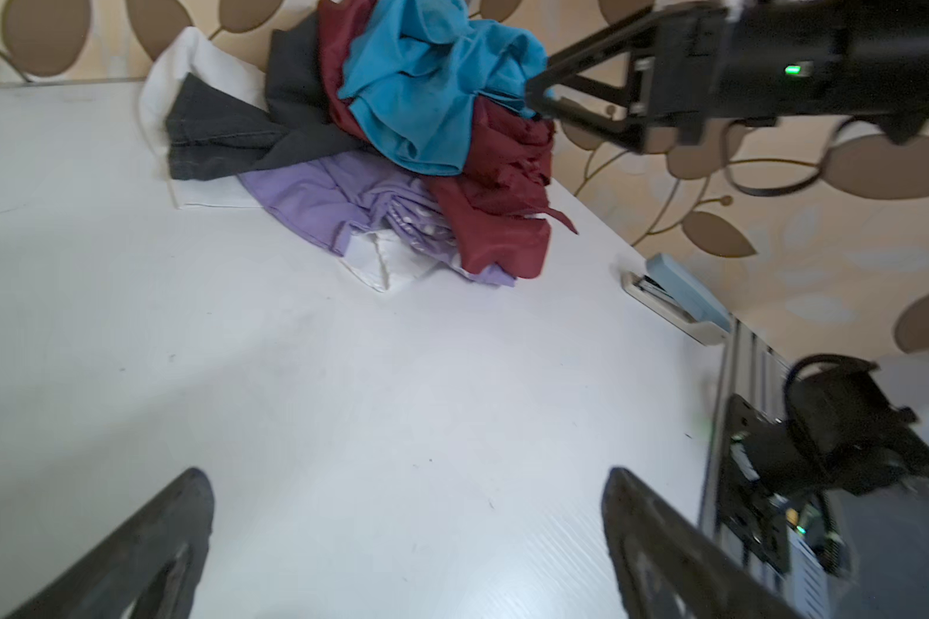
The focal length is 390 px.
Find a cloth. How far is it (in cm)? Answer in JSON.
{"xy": [428, 58], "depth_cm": 45.1}
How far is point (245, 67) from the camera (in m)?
0.48
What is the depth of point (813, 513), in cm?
42.4
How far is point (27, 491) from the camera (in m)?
0.21
